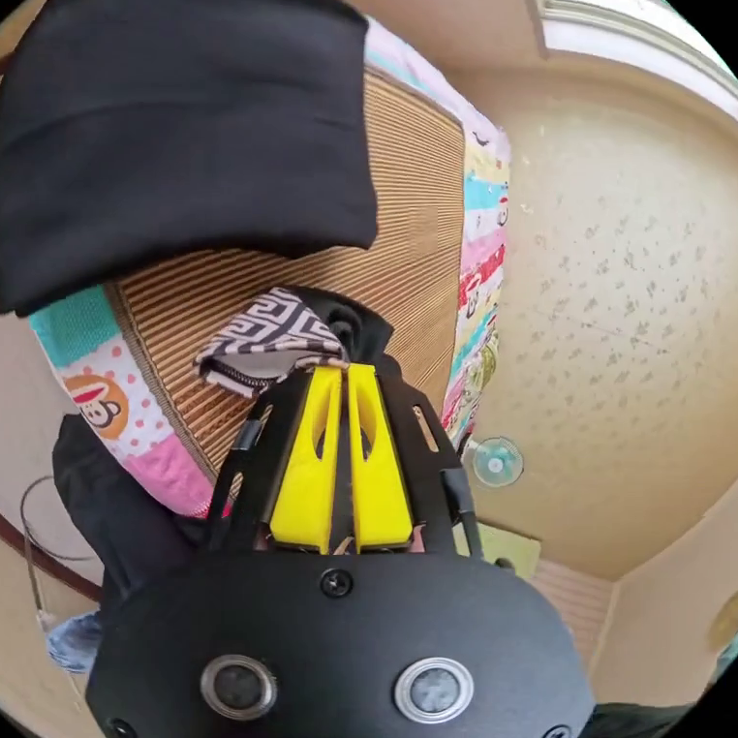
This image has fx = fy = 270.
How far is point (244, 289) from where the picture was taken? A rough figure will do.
10in

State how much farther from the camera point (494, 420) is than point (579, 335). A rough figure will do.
25in

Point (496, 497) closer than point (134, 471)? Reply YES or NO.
NO

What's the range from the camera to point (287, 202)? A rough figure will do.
7in

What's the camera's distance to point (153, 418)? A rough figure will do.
8in

